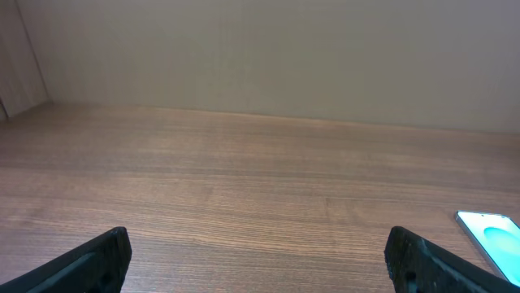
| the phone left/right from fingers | Right by 29.6 cm |
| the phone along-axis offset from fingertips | 18.2 cm |
